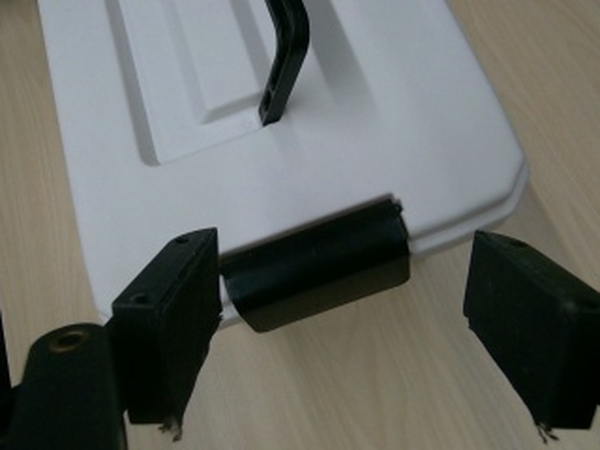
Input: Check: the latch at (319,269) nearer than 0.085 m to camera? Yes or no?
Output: no
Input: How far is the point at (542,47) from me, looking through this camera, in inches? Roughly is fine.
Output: approx. 13 in
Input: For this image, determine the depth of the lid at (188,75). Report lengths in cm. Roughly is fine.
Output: approx. 18 cm
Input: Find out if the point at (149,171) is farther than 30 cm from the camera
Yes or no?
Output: no
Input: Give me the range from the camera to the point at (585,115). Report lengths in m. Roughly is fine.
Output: approx. 0.30 m
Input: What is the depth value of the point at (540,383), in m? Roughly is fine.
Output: approx. 0.07 m
